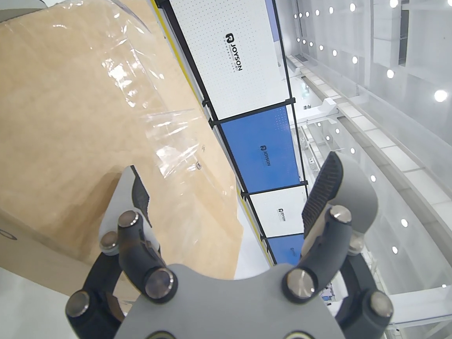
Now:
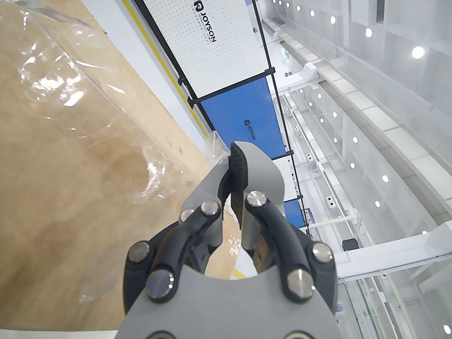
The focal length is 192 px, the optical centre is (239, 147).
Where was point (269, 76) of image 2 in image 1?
[289, 105]
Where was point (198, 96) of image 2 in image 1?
[219, 118]
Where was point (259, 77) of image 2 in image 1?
[279, 106]
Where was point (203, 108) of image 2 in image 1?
[222, 130]
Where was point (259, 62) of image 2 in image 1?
[280, 93]
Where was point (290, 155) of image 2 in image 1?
[304, 185]
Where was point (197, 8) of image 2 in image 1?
[228, 40]
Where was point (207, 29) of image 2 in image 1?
[234, 59]
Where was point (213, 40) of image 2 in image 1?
[239, 68]
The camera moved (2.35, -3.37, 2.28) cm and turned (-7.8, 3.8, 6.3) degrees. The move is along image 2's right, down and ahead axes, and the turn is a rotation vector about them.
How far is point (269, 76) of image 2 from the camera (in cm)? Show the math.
Same point in image 1: (289, 105)
Lens distortion: small
With the camera's turn undone = (289, 105) rotated by (7.8, -3.8, -6.3) degrees = (271, 73)
Parallax in y = 73 - 76 = -3 px, too small to triangulate
Estimated depth ≈ 248.7 cm
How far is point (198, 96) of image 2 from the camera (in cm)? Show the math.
Same point in image 1: (219, 118)
Lens distortion: small
With the camera's turn undone = (219, 118) rotated by (7.8, -3.8, -6.3) degrees = (201, 93)
Parallax in x = 201 - 198 = 3 px, too small to triangulate
Estimated depth ≈ 259.1 cm
